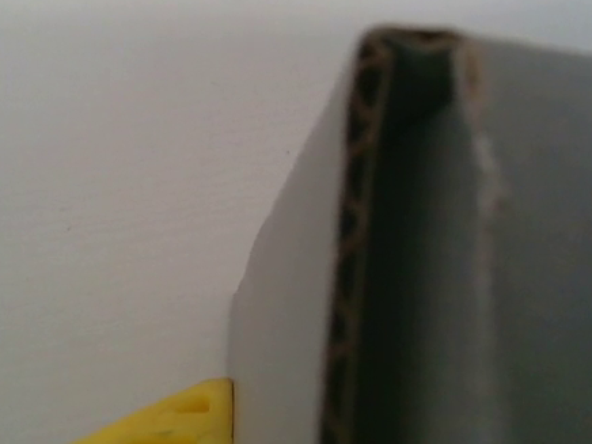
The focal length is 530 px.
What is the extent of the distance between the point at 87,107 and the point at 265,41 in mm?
48

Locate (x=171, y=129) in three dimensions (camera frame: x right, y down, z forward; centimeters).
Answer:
(-3.0, -2.2, 12.5)

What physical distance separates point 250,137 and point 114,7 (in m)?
0.049

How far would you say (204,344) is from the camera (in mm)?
114

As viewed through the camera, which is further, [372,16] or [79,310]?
[372,16]

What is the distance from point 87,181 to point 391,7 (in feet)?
0.305

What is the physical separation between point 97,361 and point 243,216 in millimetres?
45

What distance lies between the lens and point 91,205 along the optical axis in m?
0.117

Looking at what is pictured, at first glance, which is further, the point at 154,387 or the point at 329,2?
the point at 329,2

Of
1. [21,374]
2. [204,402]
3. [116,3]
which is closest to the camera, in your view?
[204,402]

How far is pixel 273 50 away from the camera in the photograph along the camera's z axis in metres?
0.136

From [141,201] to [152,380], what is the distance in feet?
0.130

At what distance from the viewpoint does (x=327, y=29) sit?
141mm

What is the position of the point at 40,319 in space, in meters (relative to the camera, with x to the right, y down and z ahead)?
(-0.055, 0.021, 0.109)

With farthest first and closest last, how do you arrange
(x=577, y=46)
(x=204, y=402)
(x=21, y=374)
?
1. (x=577, y=46)
2. (x=21, y=374)
3. (x=204, y=402)

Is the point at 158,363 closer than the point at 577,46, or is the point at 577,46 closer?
the point at 158,363

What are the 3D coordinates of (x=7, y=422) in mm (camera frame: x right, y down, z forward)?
(-58, 41, 103)

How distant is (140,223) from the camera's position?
0.388ft

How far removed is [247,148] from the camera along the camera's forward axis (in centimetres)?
12.8

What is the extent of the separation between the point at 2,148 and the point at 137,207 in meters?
0.035

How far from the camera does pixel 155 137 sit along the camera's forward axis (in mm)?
124

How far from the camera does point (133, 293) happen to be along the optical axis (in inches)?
4.49

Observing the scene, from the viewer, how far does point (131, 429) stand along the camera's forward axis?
2.80 inches
